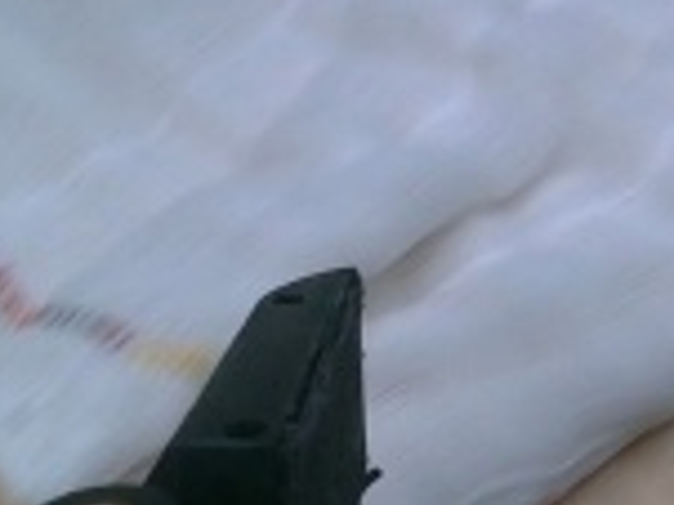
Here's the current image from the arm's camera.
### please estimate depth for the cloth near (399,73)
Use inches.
8

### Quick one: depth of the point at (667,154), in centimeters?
19

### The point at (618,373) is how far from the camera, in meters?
0.17

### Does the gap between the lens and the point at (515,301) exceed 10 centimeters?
Yes.

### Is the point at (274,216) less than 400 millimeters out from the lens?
Yes.

